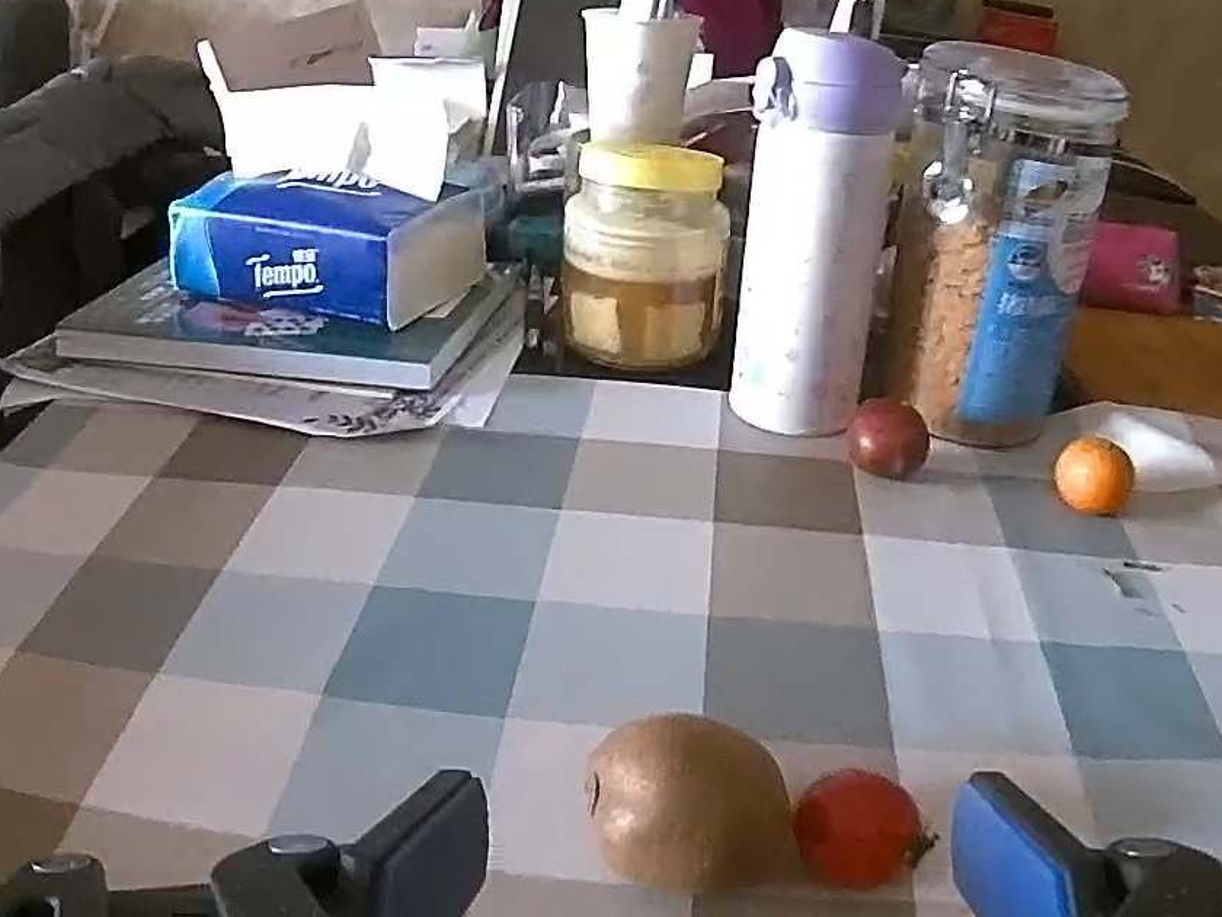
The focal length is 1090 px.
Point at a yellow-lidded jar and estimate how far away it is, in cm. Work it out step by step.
Pixel: (645, 223)
Opposite edges: (643, 370), (648, 144)
Apparent size = sqrt((648 - 643)^2 + (370 - 144)^2) = 226 px
True size: about 11.7 cm
Depth = focal length * true size / apparent size = 1090 * 11.7 / 226 = 56.4 cm
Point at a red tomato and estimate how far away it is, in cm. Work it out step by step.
Pixel: (856, 827)
Opposite edges: (800, 852), (914, 803)
Apparent size = sqrt((914 - 800)^2 + (852 - 803)^2) = 124 px
True size: about 3.4 cm
Depth = focal length * true size / apparent size = 1090 * 3.4 / 124 = 29.9 cm
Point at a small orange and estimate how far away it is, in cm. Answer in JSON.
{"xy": [1090, 473], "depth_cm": 48.0}
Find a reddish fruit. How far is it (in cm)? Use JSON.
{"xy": [888, 440], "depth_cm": 48.4}
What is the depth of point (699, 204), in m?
0.535
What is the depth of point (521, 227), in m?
0.653
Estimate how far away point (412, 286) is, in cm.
54.5
